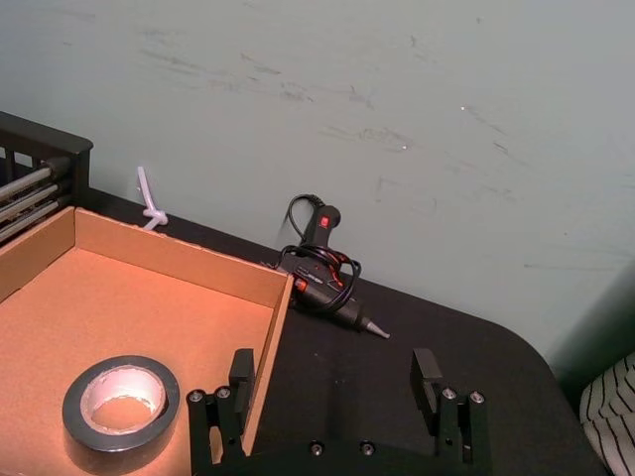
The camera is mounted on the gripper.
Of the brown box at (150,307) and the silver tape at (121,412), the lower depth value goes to the silver tape.
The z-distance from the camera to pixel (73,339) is 26.6 cm.
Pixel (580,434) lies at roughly 33.9 cm from the camera.
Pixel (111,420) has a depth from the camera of 22.9 cm.
